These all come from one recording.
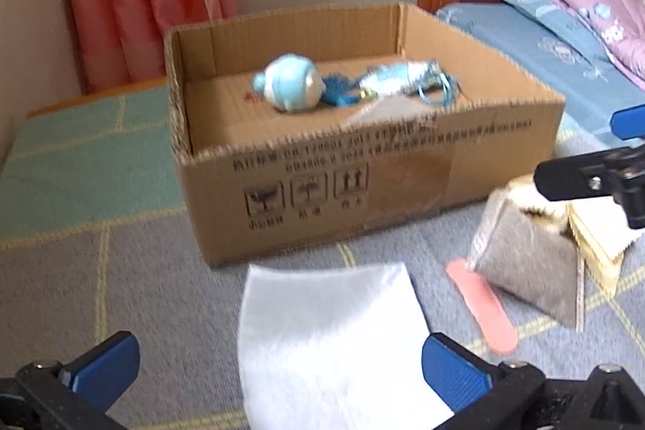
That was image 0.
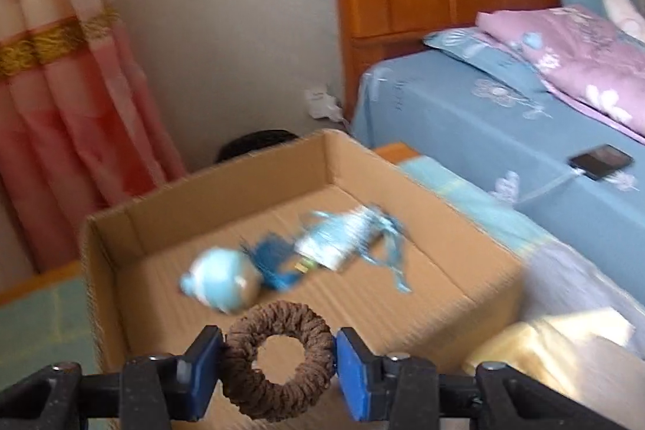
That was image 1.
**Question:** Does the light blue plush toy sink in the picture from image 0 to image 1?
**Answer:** yes

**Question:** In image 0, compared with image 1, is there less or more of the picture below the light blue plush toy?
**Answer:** more

